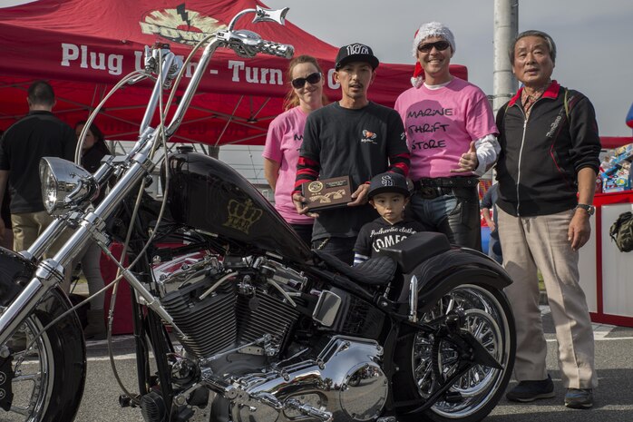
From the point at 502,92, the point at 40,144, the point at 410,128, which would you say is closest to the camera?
the point at 410,128

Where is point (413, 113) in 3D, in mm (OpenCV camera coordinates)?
(509, -506, 3752)

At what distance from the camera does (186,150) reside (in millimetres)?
2518

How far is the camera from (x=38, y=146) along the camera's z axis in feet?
17.1

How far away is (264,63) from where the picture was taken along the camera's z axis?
6895 mm

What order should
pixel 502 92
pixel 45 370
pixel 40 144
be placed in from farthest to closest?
1. pixel 502 92
2. pixel 40 144
3. pixel 45 370

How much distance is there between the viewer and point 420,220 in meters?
3.67

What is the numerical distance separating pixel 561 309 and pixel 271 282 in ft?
5.72

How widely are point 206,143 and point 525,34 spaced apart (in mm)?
6887

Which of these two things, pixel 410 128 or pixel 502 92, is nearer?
pixel 410 128

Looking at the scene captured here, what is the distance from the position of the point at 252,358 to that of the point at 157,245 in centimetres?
52

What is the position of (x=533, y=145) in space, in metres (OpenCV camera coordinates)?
(1.09, -0.33, 3.62)

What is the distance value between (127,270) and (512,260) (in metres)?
2.18

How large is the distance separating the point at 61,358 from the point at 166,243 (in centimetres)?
55

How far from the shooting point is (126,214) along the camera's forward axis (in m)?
2.39

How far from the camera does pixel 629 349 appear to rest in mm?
4980

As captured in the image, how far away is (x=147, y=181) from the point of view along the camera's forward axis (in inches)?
93.2

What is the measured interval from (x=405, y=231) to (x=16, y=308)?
1.98 m

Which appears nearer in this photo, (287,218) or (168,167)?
(168,167)

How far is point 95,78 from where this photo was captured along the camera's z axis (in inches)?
242

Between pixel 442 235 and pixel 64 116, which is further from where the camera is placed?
pixel 64 116

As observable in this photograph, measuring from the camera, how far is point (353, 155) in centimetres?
354

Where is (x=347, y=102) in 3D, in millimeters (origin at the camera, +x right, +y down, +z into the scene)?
(158, -551, 3637)
